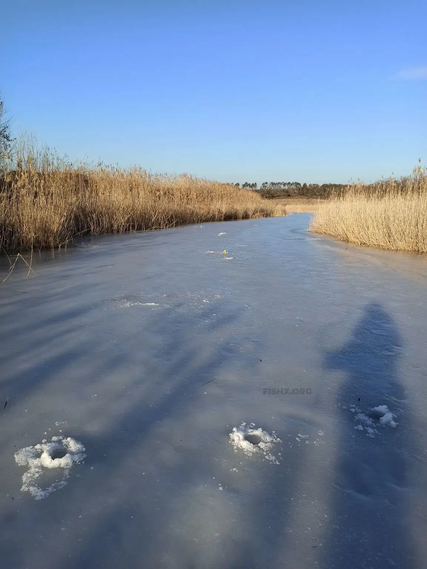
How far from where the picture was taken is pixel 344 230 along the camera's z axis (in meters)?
7.82

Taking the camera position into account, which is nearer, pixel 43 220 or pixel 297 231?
pixel 43 220

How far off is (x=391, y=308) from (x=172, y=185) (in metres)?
11.4

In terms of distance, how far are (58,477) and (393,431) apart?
1.13 metres

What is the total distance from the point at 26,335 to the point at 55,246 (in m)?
4.20

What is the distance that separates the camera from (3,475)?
3.72 ft

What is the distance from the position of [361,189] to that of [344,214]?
4.23 feet

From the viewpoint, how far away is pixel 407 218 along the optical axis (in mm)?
6156

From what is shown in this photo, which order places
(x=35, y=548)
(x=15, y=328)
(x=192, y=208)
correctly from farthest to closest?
(x=192, y=208)
(x=15, y=328)
(x=35, y=548)

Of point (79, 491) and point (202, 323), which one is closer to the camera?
point (79, 491)

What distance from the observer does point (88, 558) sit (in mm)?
885

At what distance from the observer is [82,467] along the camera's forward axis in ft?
3.84

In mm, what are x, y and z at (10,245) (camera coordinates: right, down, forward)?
(-2879, -553, 5484)

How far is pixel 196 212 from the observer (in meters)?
12.9

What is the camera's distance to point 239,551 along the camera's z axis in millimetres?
907

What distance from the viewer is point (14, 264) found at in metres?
4.12

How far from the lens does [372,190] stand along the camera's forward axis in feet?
27.7

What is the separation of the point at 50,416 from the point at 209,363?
2.49 feet

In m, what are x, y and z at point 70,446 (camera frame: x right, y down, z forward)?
(-0.47, 0.53, 1.27)

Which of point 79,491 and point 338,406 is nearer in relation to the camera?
point 79,491

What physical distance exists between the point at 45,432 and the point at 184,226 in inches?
395

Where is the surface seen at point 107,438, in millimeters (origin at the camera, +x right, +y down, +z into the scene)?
(-358, 522, 1314)

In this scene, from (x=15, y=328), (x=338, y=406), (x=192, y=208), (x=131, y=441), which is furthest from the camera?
(x=192, y=208)
